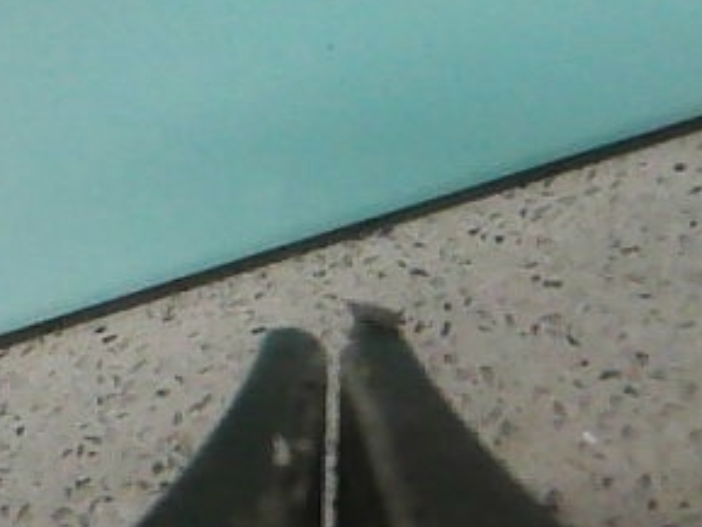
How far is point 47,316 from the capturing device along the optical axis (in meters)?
0.198

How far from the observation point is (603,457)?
0.160 m

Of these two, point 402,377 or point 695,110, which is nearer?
point 402,377

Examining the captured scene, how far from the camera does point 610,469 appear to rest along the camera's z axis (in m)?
0.159

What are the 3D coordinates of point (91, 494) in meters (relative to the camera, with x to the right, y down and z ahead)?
(-0.037, 0.033, 0.176)

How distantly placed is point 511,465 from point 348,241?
0.052 m

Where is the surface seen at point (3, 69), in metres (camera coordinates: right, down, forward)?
(-0.048, -0.027, 0.163)

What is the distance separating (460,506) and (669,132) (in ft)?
0.431

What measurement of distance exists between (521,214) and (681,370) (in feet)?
0.130

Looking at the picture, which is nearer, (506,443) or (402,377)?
(402,377)

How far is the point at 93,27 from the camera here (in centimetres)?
16.1

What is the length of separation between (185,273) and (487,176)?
0.052m

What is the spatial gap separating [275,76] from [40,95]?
3.4 cm

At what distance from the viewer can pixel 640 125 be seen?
0.191 metres

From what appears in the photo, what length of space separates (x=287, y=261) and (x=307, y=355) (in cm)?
9.3

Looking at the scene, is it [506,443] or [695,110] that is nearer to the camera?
[506,443]

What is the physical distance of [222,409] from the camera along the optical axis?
181mm

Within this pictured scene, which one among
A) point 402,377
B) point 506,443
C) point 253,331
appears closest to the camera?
point 402,377

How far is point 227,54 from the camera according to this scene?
168 mm

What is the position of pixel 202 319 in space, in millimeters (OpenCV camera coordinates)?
(-24, 9, 195)

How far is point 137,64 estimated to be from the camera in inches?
6.54

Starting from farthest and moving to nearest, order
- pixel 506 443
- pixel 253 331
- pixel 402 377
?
pixel 253 331, pixel 506 443, pixel 402 377

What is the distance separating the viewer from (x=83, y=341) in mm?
198
